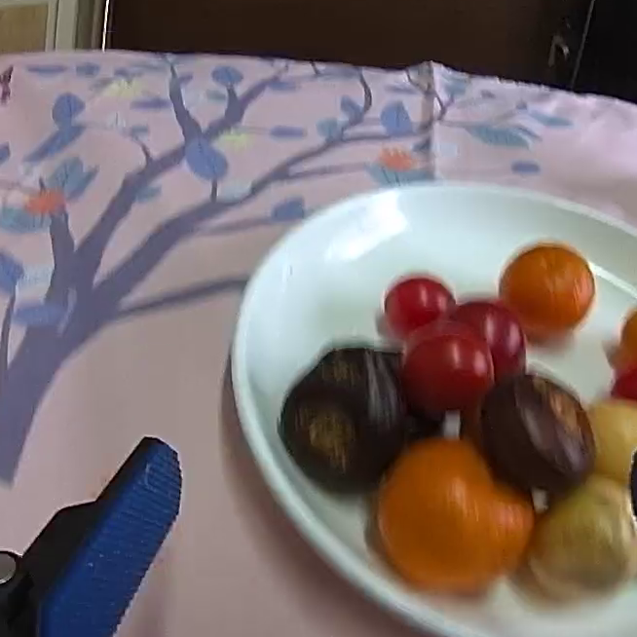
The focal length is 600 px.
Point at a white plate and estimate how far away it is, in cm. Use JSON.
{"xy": [318, 290], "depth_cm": 25.9}
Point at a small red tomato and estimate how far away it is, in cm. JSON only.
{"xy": [415, 304], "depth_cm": 24.8}
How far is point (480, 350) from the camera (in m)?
0.198
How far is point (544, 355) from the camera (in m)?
0.273
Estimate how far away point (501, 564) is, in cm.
15.9
